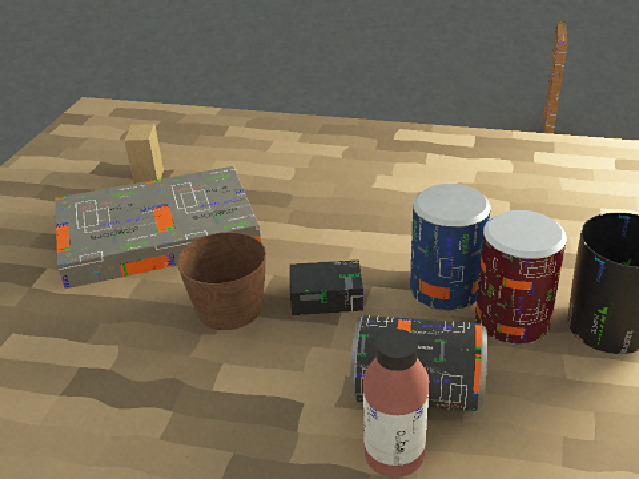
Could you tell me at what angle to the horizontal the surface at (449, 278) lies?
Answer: 90 deg
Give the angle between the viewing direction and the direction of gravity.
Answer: 55 deg
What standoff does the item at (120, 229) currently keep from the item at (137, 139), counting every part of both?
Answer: 36 millimetres
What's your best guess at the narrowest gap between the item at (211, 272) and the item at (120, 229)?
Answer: 53 millimetres
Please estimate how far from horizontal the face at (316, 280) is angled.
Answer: 0 deg
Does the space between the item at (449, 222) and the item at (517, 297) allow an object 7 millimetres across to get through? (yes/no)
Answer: no
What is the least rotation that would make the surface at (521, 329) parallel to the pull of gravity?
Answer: 0 deg
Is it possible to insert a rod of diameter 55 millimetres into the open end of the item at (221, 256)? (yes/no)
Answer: yes
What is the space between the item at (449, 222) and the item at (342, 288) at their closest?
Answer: 51 millimetres
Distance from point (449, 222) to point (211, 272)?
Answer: 253 millimetres
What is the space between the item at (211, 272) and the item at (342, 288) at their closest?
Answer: 25 millimetres
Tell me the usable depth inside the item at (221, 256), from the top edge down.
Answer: 62 millimetres
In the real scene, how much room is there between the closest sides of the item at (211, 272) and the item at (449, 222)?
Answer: 143 millimetres
